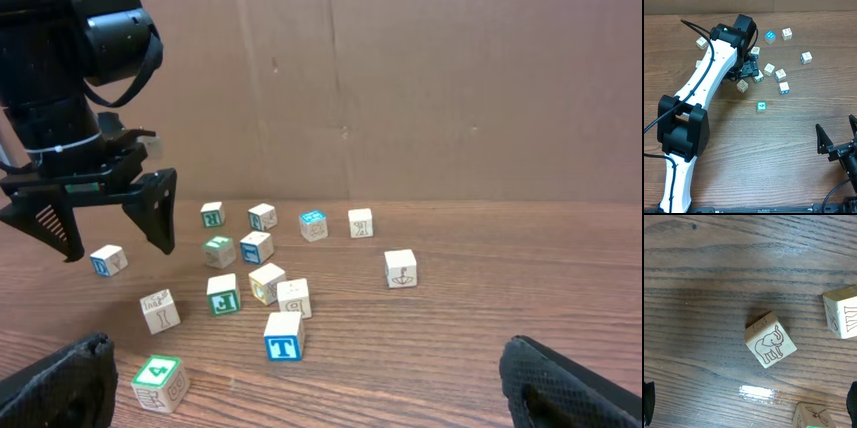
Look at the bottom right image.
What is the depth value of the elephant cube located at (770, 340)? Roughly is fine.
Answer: 6 inches.
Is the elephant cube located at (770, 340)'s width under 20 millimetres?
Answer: No.
